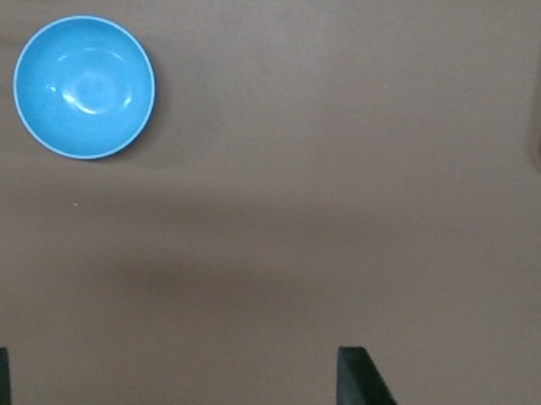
The width across the blue bowl works out to 5.3 in.
